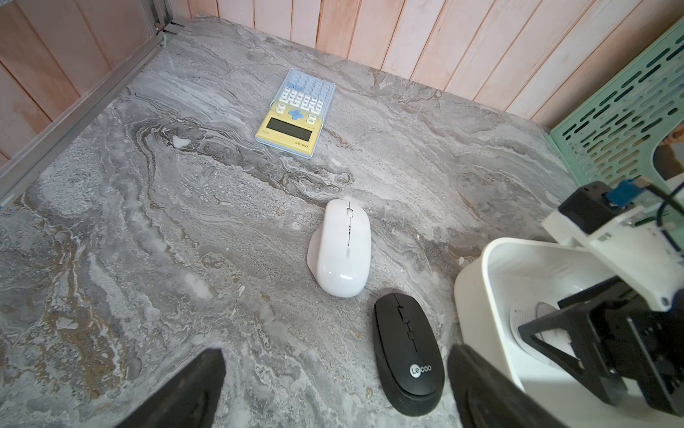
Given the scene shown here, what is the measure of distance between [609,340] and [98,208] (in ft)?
1.471

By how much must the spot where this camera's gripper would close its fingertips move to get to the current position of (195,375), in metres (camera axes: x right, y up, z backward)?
(-0.045, 0.003, 0.018)

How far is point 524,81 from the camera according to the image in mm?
475

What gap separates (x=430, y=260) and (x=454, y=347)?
8.48 inches

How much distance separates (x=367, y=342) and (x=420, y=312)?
0.061m

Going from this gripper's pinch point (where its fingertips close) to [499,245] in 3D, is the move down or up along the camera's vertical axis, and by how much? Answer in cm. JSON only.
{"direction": "up", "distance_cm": 2.4}

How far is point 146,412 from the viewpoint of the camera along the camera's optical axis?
2.47 inches

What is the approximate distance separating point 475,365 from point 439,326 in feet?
0.664

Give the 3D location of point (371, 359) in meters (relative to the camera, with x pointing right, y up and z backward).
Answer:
(0.034, -0.126, -0.230)

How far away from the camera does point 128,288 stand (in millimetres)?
214

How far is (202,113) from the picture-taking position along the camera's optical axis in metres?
0.331

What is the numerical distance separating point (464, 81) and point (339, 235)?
445mm

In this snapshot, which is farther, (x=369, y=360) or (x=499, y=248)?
(x=499, y=248)

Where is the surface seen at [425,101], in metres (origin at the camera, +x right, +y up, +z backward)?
(0.174, 0.213, -0.467)

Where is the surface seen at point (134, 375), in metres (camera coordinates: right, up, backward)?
(-0.157, -0.114, -0.187)

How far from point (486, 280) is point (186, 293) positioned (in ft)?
0.916

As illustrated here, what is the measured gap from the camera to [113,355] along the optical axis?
0.190 metres

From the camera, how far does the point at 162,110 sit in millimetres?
318

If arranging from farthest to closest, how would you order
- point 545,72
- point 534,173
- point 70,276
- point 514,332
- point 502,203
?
point 545,72 > point 534,173 > point 502,203 > point 514,332 > point 70,276

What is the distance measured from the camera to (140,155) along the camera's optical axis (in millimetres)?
279

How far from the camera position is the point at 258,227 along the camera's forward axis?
269mm

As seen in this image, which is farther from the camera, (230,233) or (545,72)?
(545,72)

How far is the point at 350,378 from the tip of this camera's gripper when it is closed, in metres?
0.151

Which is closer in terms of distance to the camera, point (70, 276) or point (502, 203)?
point (70, 276)

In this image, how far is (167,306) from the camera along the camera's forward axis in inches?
8.41

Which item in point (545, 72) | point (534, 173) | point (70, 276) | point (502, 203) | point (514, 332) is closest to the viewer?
point (70, 276)

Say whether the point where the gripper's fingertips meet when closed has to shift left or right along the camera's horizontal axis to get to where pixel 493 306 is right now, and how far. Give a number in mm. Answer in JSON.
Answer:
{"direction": "right", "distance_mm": 138}
